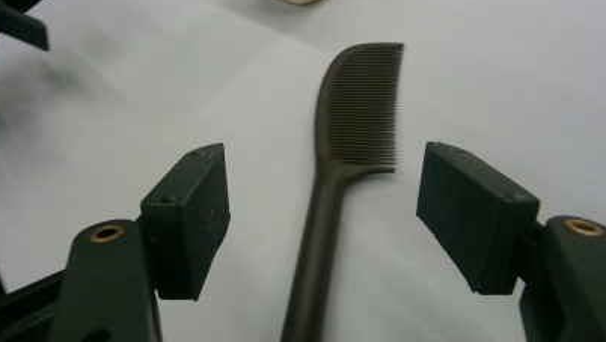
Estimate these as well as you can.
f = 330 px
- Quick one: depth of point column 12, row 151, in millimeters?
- Approx. 306mm.
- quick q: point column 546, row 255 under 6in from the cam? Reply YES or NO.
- YES.
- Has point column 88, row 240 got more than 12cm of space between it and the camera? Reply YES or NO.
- NO.
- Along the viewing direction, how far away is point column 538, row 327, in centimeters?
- Approx. 6.7cm.
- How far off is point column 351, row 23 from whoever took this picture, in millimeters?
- Approx. 255mm.
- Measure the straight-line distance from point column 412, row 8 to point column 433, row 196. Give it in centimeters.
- Approx. 19.8cm.
